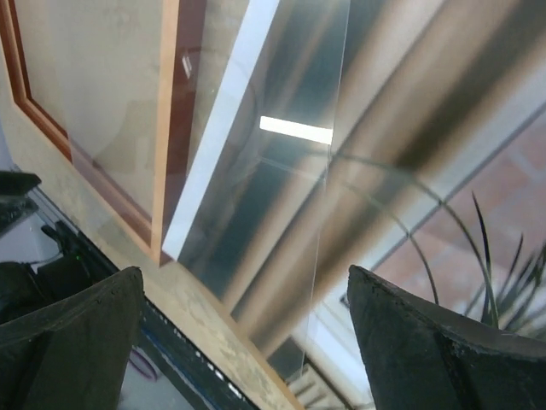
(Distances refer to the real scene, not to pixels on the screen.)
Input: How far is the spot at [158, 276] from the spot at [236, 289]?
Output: 0.132 m
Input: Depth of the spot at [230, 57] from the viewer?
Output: 0.209 m
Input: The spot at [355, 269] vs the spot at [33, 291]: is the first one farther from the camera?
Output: No
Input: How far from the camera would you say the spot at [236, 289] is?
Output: 0.287 m
